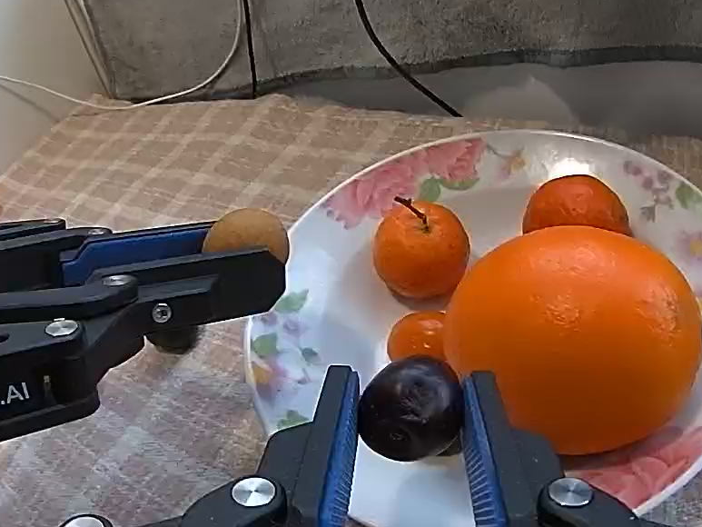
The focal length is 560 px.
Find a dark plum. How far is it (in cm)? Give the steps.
Pixel: (411, 410)
Endpoints: (410, 356), (410, 461)
Apparent size = 461 - 356 = 105 px
Physical size ≈ 2.3 cm
Distance = focal length × physical size / apparent size = 560 × 2.3 / 105 = 12.3 cm
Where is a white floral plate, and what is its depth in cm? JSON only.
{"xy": [336, 312], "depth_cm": 21.0}
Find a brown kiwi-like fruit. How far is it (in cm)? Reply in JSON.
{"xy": [245, 225], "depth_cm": 16.0}
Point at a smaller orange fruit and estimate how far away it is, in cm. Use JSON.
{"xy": [573, 197], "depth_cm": 19.4}
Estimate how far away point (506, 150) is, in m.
0.243
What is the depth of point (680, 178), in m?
0.202
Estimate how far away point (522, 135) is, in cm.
24.3
